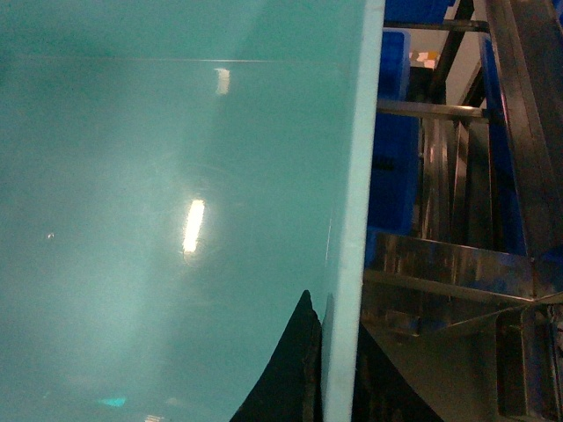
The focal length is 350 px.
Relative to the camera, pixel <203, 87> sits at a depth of one hundred eighty-seven millimetres.
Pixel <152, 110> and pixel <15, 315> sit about one hundred twenty-three millimetres from each other.
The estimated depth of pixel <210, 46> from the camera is one hundred eighty-one millimetres.
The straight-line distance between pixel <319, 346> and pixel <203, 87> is one hundred fifty-five millimetres.
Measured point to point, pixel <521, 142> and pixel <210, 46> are three hundred fifty-six millimetres apart.
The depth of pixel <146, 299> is one hundred sixty-five millimetres.
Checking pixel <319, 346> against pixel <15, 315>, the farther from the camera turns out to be pixel <15, 315>.
